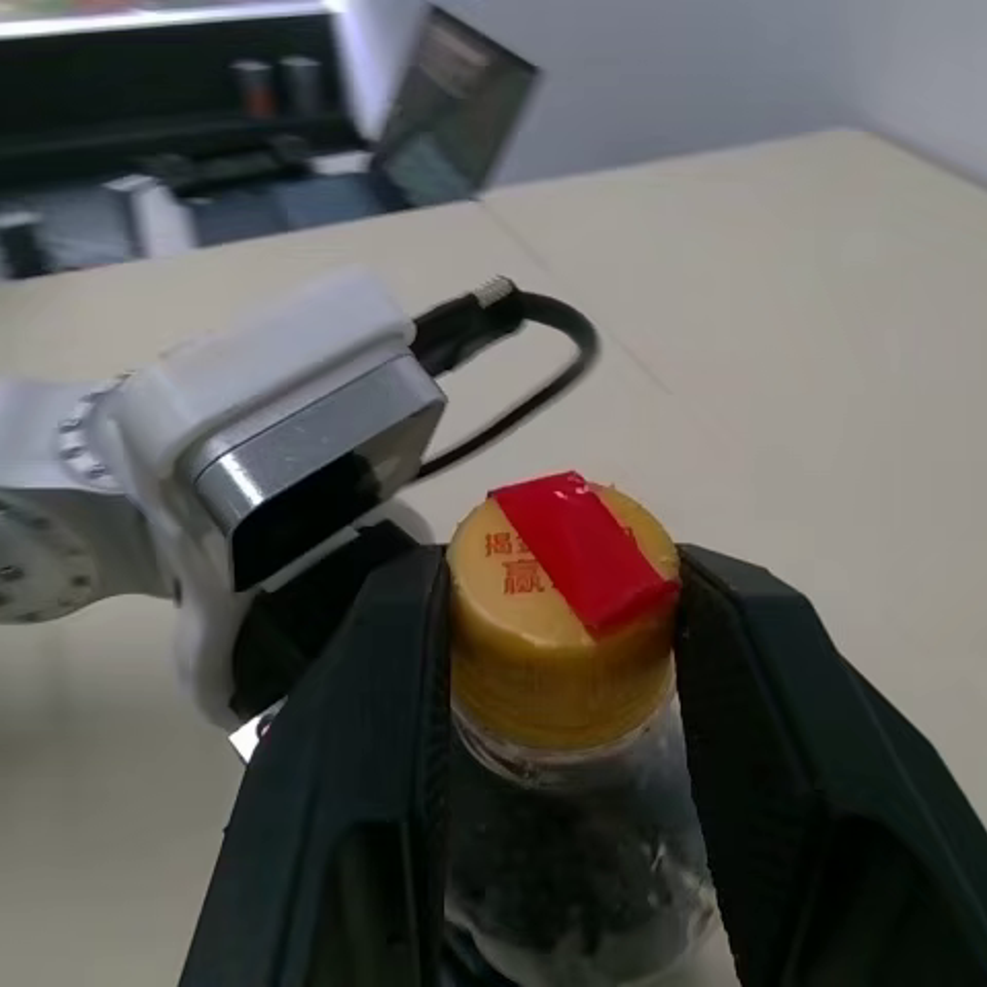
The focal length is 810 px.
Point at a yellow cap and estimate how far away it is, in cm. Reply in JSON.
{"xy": [552, 687], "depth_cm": 8.8}
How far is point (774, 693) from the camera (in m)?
0.07
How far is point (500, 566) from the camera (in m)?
0.09
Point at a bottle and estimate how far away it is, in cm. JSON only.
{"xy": [578, 874], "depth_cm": 11.3}
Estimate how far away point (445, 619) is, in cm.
8.5
